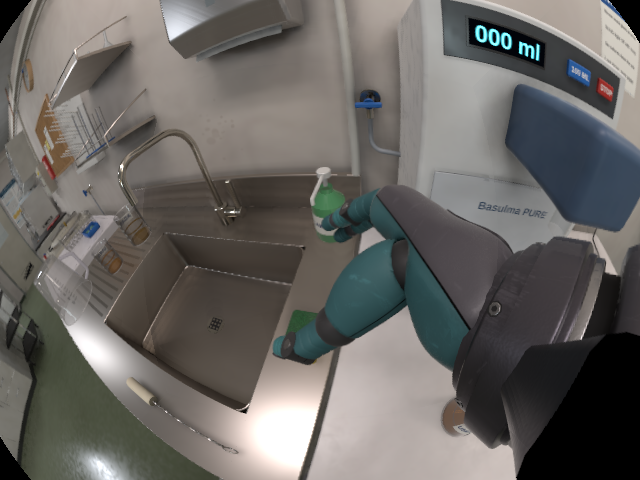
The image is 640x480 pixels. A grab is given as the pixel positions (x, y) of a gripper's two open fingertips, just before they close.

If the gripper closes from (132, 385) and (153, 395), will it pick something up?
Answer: No

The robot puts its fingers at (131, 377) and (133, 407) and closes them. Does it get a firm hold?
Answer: No

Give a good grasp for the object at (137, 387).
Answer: [[133, 395], [156, 388]]

